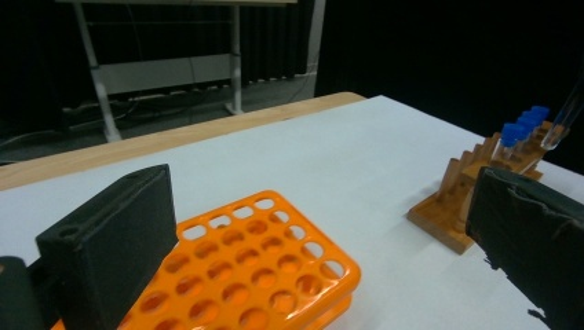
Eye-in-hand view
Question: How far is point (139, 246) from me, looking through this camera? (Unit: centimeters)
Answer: 7.2 cm

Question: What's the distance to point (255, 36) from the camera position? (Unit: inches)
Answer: 89.7 in

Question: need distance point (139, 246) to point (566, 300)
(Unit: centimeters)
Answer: 9.4 cm

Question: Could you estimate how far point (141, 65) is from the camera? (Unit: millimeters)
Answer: 1539 mm

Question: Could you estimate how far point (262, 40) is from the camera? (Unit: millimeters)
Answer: 2329 mm

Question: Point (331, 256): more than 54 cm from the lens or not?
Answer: No

